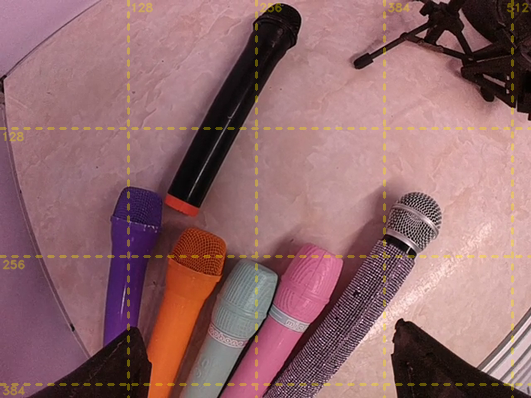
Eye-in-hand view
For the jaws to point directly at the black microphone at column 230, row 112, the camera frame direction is up.
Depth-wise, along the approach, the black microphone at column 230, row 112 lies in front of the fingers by 20.2 centimeters.
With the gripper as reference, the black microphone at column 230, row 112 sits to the left.
